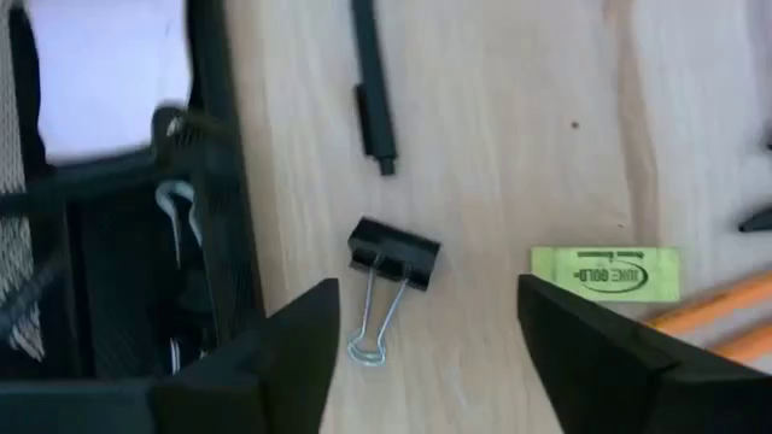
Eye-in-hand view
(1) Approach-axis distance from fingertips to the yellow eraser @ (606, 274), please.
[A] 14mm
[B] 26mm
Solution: B
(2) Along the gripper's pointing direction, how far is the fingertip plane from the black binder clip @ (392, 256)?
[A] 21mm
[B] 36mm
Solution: B
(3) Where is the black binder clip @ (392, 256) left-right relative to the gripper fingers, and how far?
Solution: Left by 9mm.
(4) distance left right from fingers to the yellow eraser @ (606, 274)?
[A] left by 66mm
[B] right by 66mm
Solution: B
